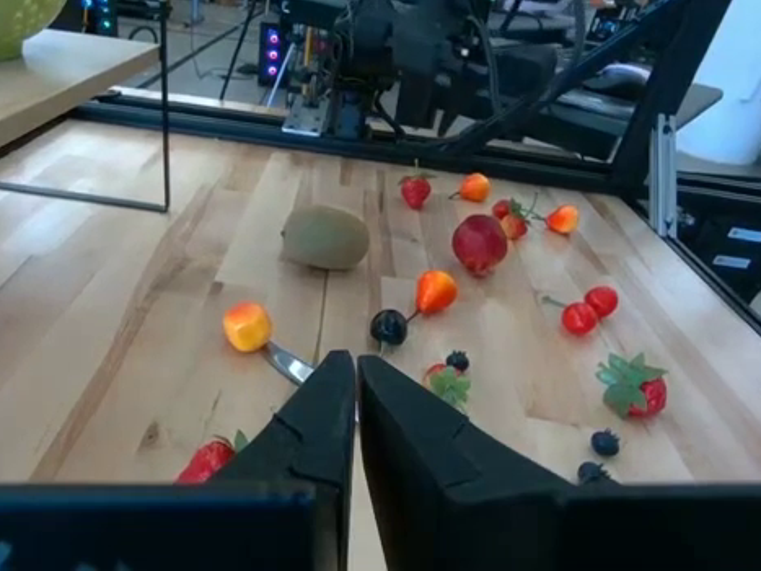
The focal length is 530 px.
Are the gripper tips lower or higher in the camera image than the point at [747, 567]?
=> higher
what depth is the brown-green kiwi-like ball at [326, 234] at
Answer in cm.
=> about 42.4 cm
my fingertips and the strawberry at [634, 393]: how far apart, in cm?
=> about 29.5 cm
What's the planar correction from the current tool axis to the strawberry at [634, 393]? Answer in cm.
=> 19.3 cm right, then 12.1 cm down
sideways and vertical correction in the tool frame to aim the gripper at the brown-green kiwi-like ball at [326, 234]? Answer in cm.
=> 0.4 cm right, then 5.3 cm down
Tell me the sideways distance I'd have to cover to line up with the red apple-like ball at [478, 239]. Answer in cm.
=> 13.4 cm right
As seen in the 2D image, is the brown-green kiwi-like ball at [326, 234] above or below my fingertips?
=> above
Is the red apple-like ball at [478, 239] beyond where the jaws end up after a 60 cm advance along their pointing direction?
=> no
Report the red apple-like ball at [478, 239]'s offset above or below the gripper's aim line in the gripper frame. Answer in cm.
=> 6.3 cm down
